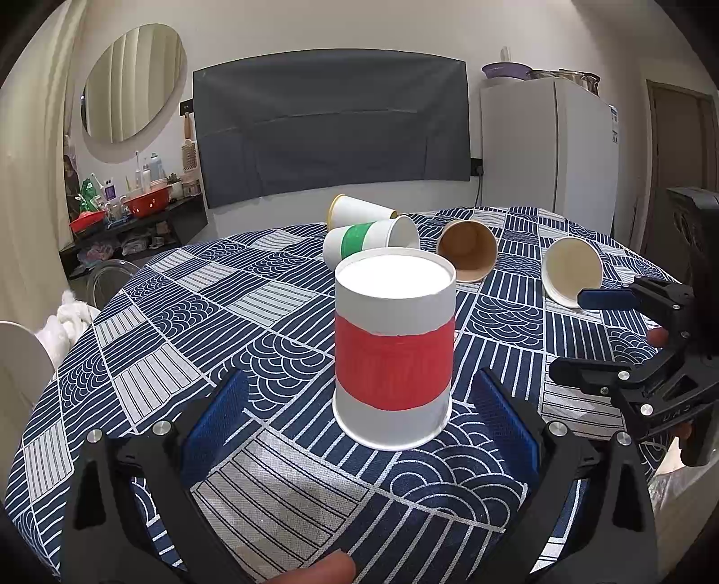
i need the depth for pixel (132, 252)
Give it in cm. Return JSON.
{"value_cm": 72.9}

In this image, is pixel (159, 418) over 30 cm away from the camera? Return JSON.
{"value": false}

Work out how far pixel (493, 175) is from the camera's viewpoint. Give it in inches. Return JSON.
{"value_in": 42.3}

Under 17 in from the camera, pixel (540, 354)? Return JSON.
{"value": true}

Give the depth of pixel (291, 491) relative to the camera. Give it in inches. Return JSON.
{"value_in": 4.3}

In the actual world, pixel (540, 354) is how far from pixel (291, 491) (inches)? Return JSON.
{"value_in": 7.8}

